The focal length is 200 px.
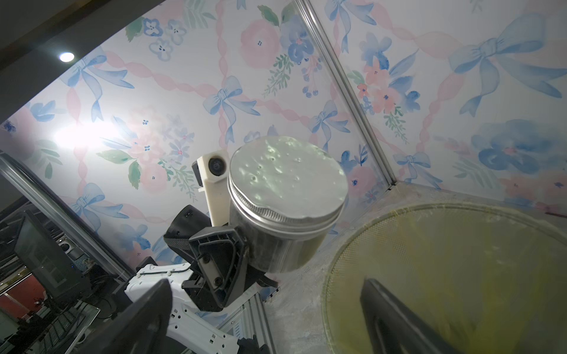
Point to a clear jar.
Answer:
(276, 239)

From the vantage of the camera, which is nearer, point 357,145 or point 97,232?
point 97,232

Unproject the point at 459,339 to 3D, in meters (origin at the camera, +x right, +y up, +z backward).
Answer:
(0.312, -0.250, -0.327)

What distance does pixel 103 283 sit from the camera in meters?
0.62

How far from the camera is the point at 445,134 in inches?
22.30

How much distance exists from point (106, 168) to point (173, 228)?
511 mm

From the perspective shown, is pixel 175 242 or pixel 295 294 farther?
pixel 295 294

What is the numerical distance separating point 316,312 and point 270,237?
602 millimetres

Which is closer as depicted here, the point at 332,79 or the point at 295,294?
the point at 295,294

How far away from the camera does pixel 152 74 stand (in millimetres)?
584

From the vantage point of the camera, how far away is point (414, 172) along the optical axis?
2.433 feet

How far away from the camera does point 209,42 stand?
2.017 feet

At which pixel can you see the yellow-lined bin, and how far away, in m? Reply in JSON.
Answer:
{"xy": [445, 275], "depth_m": 0.306}

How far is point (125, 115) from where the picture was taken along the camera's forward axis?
0.59m

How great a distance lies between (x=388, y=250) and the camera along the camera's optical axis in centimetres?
34.2

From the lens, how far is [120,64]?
1.837 feet

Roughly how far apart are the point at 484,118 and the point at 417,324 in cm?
63.4

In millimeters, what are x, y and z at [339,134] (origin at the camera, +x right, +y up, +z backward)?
(280, 165, -810)

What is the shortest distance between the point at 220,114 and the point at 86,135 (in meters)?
0.39
